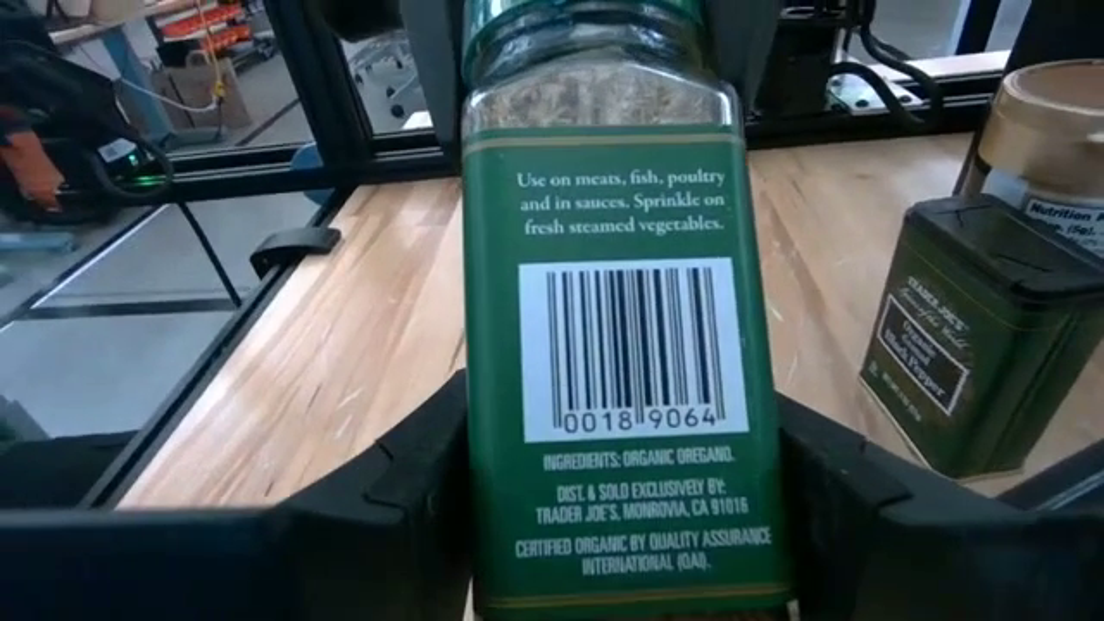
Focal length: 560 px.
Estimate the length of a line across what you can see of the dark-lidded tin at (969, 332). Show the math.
Physical size ≈ 8.4 cm
Edges: (907, 436), (1036, 221)
Size in the image = √((1036 − 907)² + (436 − 221)²) = 251 px
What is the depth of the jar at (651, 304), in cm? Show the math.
Physical size ≈ 4.1 cm
Edges: (466, 311), (761, 301)
Size in the image = √((761 − 466)² + (311 − 301)²) = 295 px
Distance = focal length × physical size ÷ size in the image = 560 × 4.1 ÷ 295 = 7.8 cm
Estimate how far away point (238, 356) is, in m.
0.305
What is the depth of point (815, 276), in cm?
29.9
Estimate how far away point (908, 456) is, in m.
0.205
